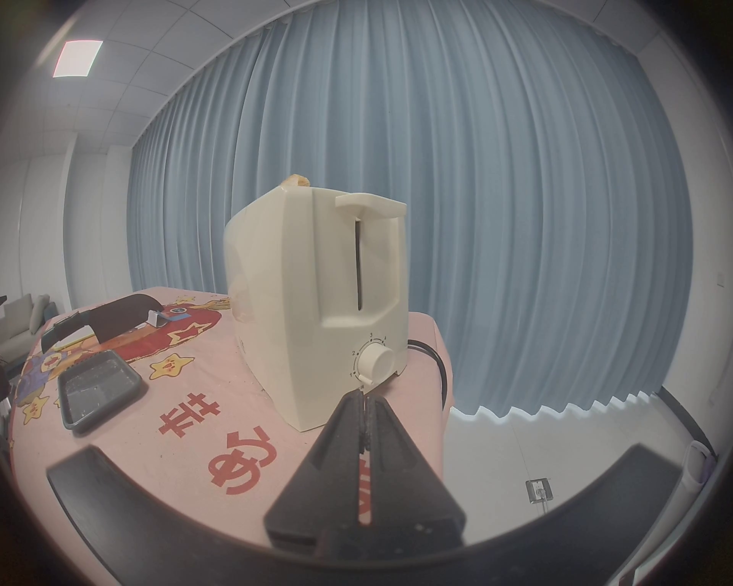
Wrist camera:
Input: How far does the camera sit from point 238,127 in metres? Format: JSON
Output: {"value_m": 0.884}
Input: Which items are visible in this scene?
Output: Toaster, dark tray, patterned tablecloth, curtain, gripper, ceiling light
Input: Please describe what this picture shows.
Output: A fisheye view shows a black gripper in front of a white toaster on a table with a pink patterned covering, with a long blue curtain behind it.
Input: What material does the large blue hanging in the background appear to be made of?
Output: It appears to be made of fabric.
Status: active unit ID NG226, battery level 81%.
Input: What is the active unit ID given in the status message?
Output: NG226
